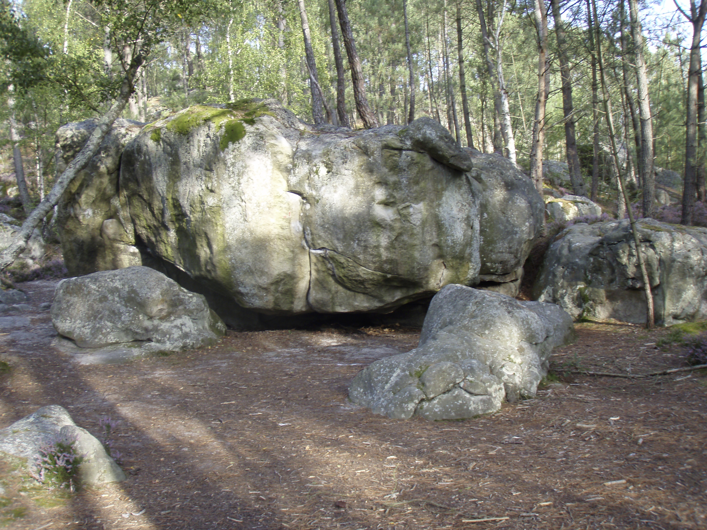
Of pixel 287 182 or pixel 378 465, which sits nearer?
pixel 378 465

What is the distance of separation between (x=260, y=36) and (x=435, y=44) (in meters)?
20.6

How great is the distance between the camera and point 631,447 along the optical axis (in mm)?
3867

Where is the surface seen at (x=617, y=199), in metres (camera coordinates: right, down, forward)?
(10.39, -2.60, 19.03)

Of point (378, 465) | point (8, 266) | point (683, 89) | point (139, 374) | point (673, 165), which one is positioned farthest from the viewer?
point (673, 165)

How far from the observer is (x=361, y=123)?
49.4 feet

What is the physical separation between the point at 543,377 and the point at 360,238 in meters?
4.46

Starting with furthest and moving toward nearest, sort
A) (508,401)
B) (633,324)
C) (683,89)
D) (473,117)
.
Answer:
(473,117), (683,89), (633,324), (508,401)

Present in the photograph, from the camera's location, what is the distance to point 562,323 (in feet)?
26.5

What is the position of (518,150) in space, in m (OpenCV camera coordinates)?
(12.33, -8.52, 36.00)

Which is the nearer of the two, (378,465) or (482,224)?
(378,465)

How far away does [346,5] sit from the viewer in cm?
2770

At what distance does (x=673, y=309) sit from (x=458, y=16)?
1748 centimetres

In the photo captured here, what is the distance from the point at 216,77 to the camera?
23781 millimetres

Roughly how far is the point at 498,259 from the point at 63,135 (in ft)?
35.2

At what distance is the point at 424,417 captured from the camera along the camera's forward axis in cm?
496

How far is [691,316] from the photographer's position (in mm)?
8656

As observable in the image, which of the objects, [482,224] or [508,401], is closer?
[508,401]

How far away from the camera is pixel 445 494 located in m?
3.42

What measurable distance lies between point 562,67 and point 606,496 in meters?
11.5

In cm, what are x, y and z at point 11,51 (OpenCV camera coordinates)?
(-805, -502, 1136)

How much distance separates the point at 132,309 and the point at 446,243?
5.93m

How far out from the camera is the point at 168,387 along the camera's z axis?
6.56 metres
